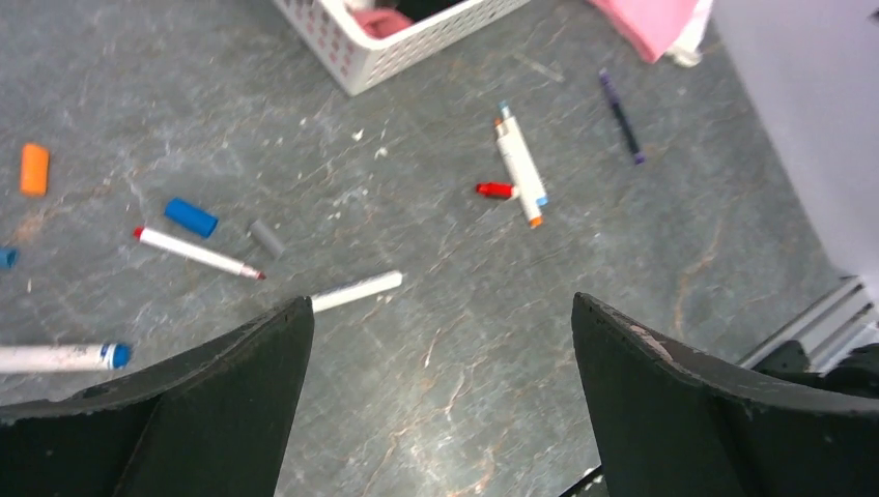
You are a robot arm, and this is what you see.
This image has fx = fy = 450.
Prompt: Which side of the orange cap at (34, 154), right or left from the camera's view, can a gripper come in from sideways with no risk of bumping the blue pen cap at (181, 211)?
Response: left

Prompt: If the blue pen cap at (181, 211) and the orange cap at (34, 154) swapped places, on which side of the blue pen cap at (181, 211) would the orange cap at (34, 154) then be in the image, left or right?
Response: right

